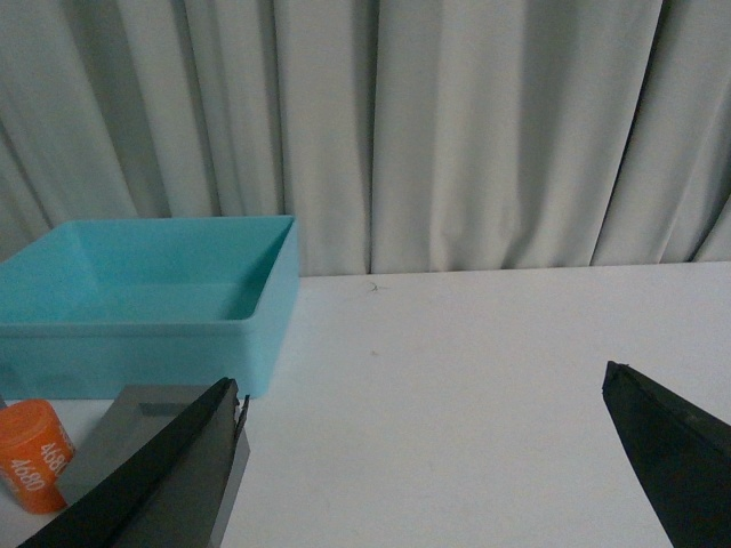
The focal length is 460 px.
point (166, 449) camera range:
0.075m
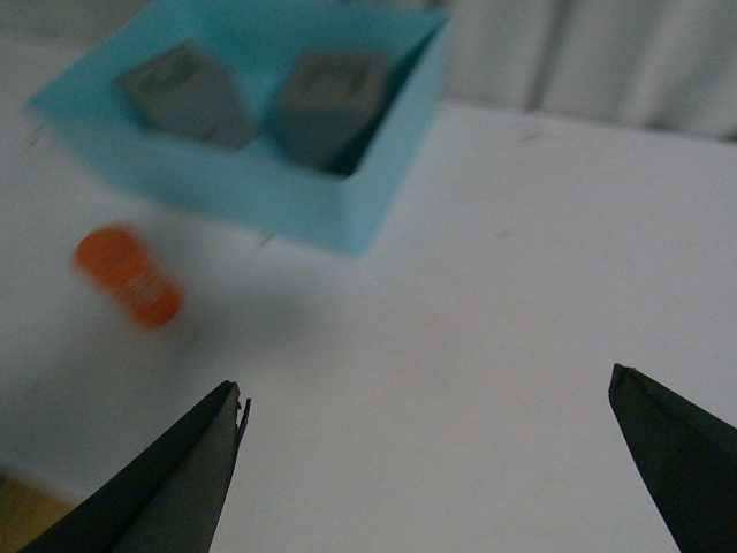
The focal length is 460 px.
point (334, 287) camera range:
0.410m
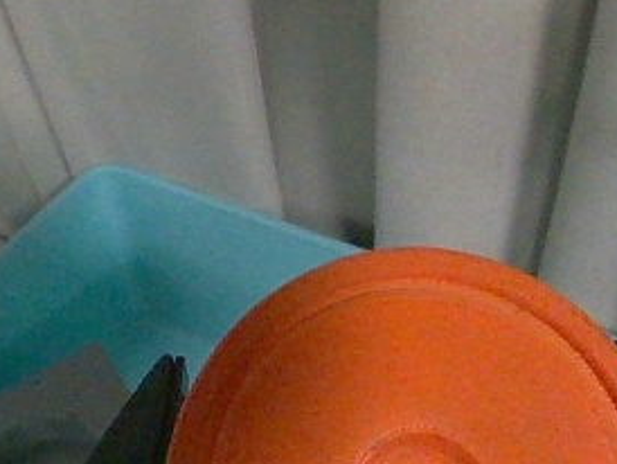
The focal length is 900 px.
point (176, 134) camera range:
0.376m
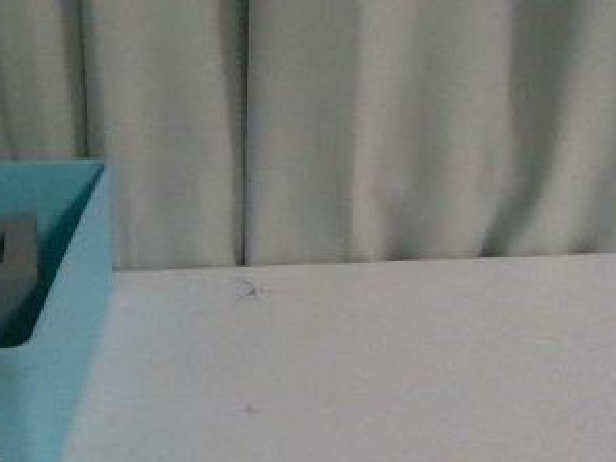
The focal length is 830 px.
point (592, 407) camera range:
0.514m
